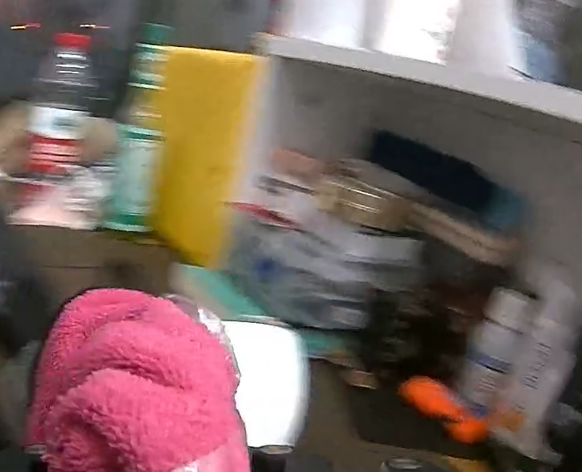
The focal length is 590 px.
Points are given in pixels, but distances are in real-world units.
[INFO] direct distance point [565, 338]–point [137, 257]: 40.4 centimetres
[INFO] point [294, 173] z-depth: 53.1 centimetres
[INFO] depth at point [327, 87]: 57.3 centimetres
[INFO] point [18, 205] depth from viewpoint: 63.8 centimetres
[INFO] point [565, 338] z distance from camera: 39.4 centimetres
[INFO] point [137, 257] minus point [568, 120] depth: 27.2 centimetres
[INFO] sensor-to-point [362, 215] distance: 45.5 centimetres
